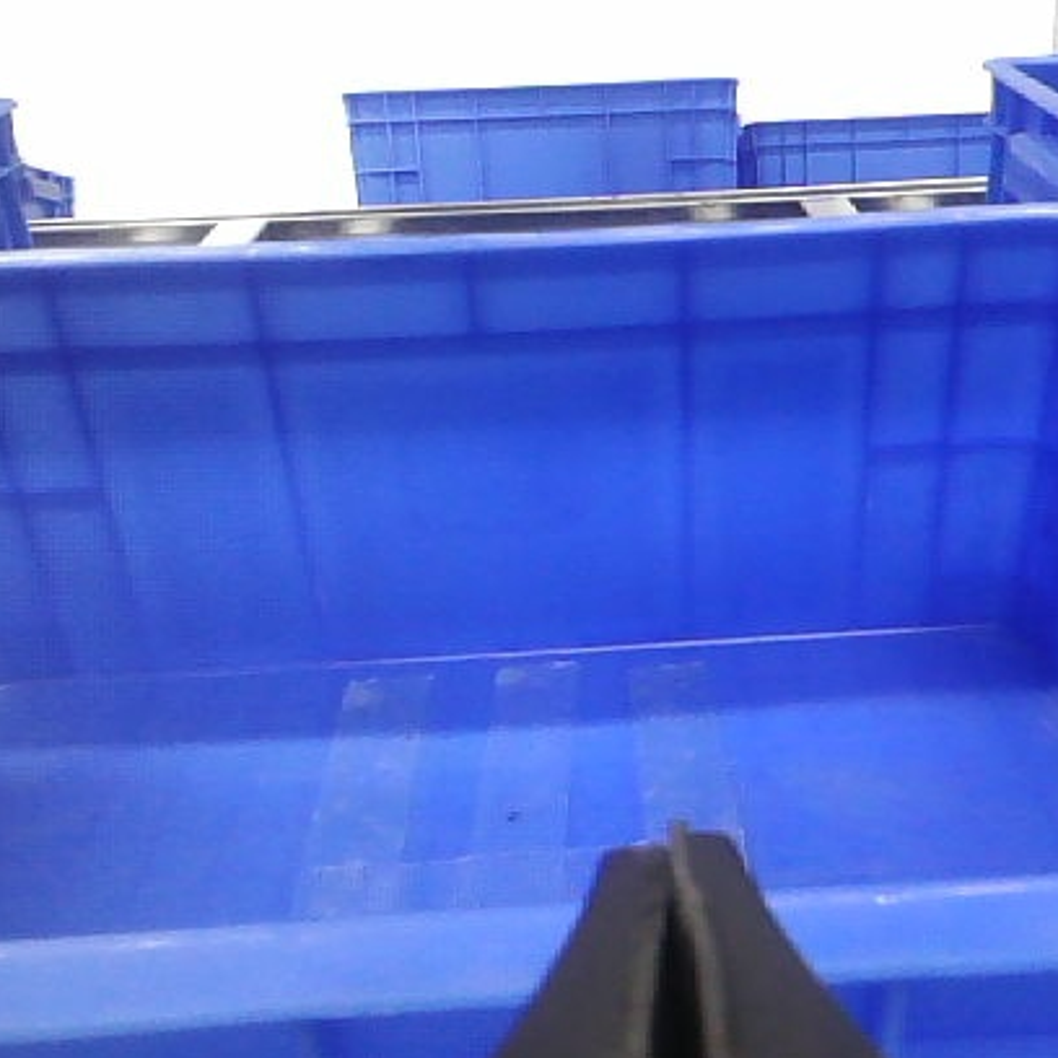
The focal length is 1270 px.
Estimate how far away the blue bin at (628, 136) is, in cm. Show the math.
Actual size ≈ 33.0 cm
Opposite edges: (353, 149), (736, 134)
Size in pixels = √((736 − 353)² + (149 − 134)²) = 383 px
Depth = focal length × actual size ÷ size in pixels = 1270 × 33.0 ÷ 383 = 109.4 cm
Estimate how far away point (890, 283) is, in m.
0.406
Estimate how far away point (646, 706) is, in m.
0.437
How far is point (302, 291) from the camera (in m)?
0.397
